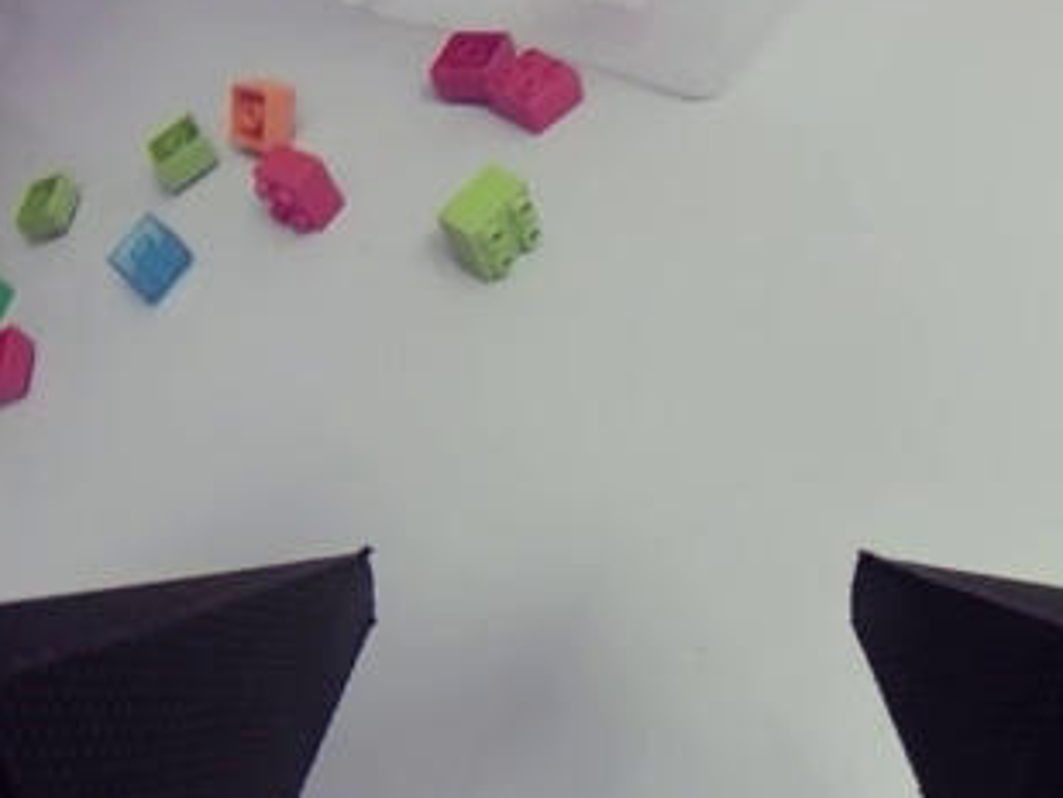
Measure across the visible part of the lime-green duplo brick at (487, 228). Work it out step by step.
Physical size ~ 3.9 cm
Endpoints: (456, 260), (529, 187)
Size in pixels = sqrt((529 - 456)**2 + (260 - 187)**2) = 103 px
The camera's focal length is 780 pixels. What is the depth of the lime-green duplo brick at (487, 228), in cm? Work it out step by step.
Depth = focal length * physical size / size in pixels = 780 * 3.9 / 103 = 29.5 cm
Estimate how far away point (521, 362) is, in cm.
28.7
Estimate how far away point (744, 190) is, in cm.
31.5
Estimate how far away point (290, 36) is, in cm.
42.3
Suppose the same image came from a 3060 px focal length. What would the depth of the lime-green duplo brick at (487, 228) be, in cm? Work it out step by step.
Depth = focal length * physical size / size in pixels = 3060 * 3.9 / 103 = 115.9 cm
